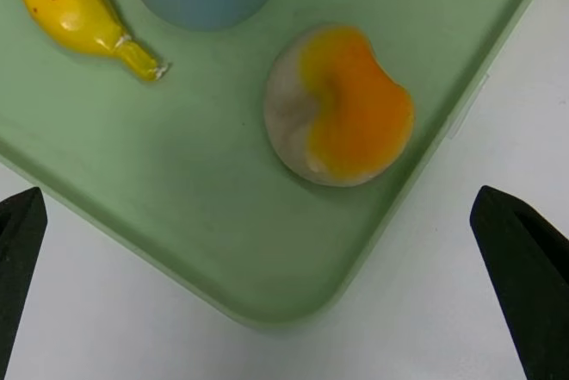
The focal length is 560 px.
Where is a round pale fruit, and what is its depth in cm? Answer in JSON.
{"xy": [339, 110], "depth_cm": 19.6}
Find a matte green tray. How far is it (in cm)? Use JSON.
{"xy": [148, 153], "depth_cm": 25.3}
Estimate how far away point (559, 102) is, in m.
0.223
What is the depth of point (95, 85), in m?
0.261
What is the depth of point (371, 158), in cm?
20.1
